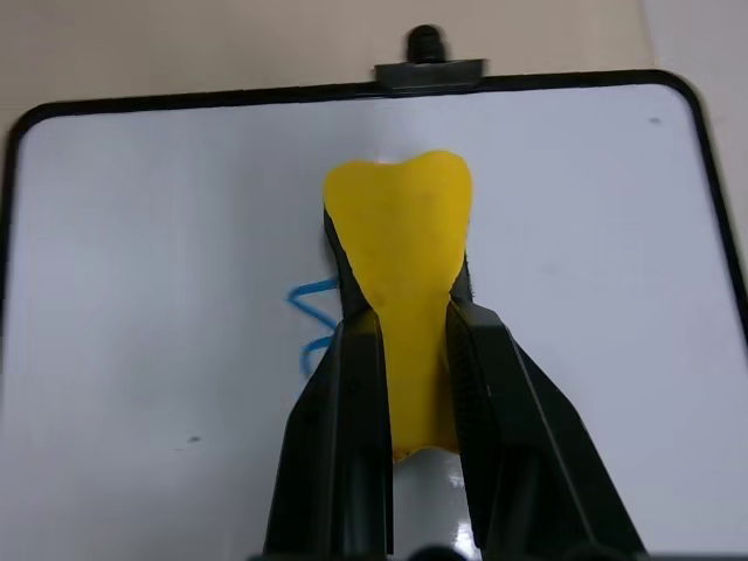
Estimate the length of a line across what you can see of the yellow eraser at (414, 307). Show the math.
Actual span ≈ 6.4 cm
Endpoints: (395, 164), (433, 447)
Span in the image = √((433 - 395)² + (447 - 164)²) = 286 px
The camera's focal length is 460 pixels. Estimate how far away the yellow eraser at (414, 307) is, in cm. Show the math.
Distance = focal length × actual span / span in the image = 460 × 6.4 / 286 = 10.3 cm
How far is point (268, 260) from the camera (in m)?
0.120
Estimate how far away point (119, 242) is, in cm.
12.0
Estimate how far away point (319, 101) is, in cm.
13.2
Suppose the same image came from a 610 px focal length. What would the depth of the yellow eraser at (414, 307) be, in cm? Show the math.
Distance = focal length × actual span / span in the image = 610 × 6.4 / 286 = 13.7 cm
